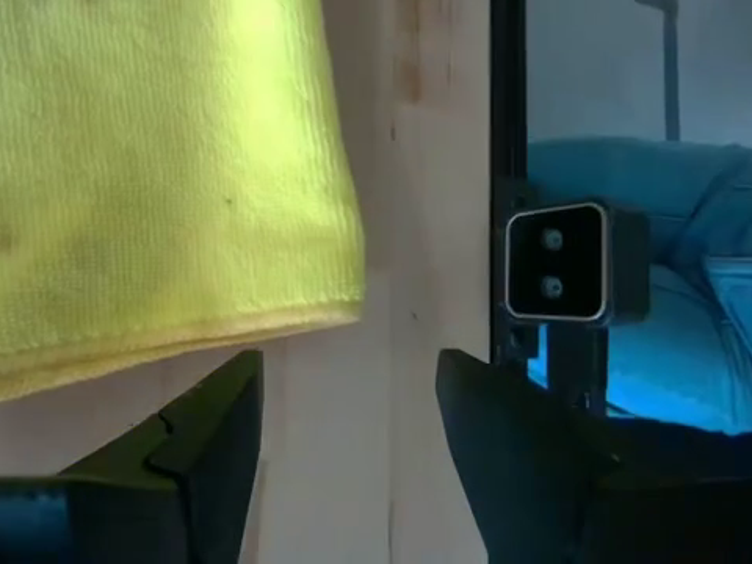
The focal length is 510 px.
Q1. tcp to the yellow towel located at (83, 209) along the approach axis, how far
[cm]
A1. 5.1 cm

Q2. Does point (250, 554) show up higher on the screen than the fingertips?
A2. no

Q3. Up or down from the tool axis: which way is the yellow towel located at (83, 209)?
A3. up

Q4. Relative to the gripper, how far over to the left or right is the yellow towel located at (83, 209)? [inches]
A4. 3.1 in left

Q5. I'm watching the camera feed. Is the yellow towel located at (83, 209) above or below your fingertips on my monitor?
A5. above

